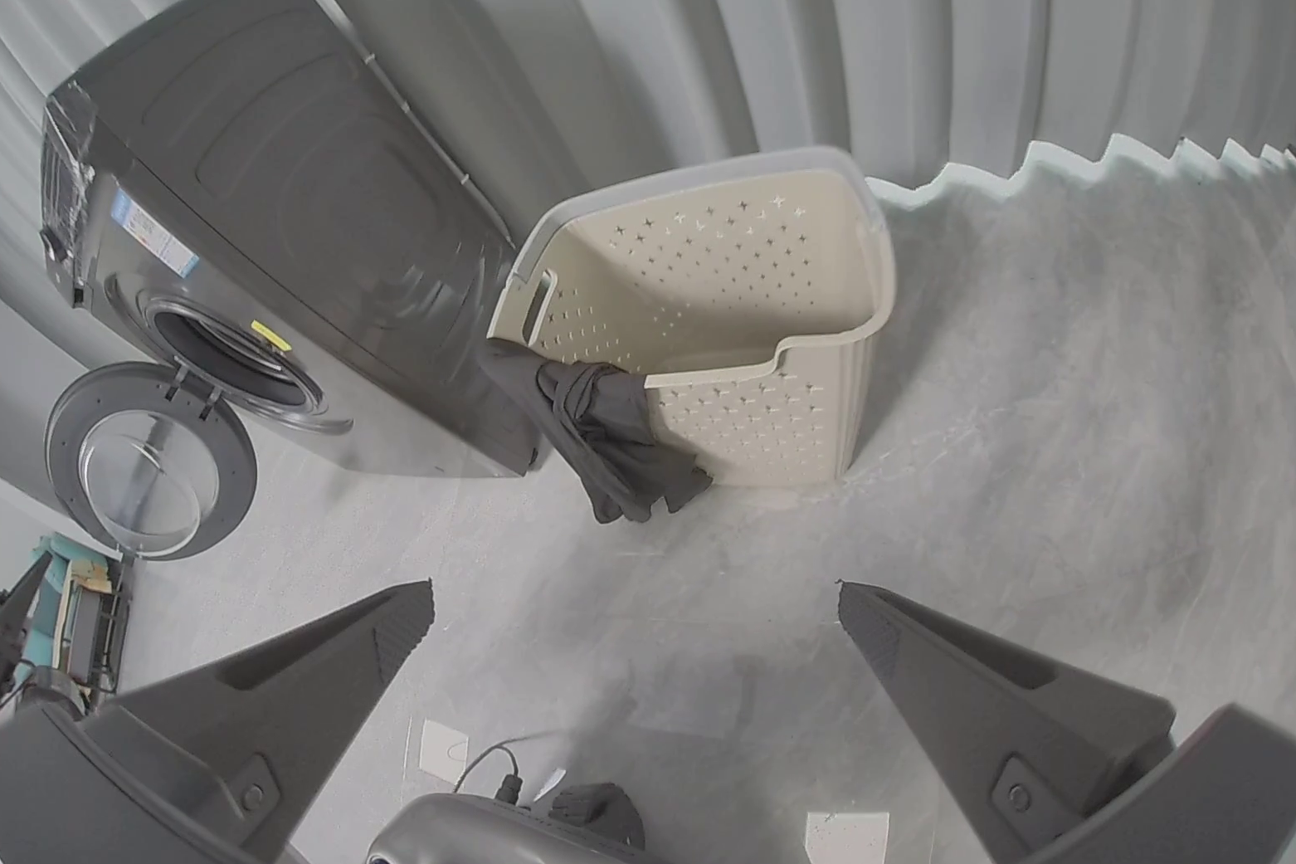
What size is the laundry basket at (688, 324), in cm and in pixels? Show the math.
Physical size ≈ 32.3 cm
Endpoints: (658, 436), (734, 159)
Apparent size = √((734 - 658)² + (436 - 159)²) = 287 px
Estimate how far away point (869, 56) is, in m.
0.560
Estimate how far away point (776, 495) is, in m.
0.584
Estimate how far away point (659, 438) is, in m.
0.498
